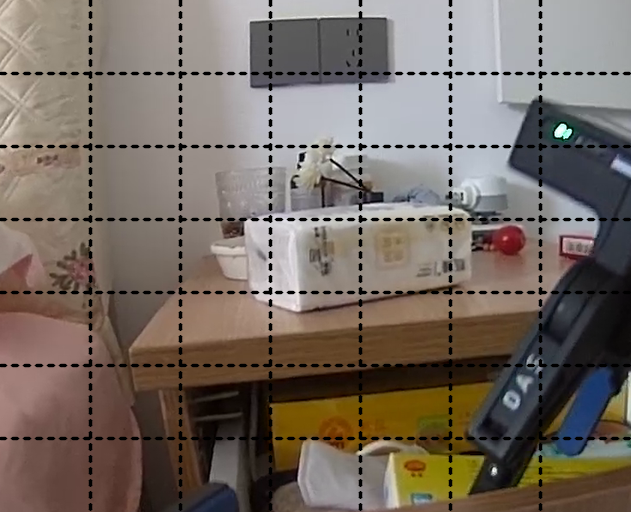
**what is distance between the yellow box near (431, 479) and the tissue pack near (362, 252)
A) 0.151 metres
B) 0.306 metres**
A)

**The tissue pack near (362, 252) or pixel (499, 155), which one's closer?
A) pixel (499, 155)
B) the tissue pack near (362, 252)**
B)

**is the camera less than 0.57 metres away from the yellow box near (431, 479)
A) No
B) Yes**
B)

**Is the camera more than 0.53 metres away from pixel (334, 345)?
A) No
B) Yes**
A)

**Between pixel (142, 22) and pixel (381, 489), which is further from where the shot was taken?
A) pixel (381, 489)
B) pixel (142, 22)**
B)

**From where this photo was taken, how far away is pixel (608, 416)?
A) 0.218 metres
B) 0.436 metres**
B)

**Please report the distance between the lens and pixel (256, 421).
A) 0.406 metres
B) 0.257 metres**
A)

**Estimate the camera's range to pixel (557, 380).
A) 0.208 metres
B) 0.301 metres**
A)

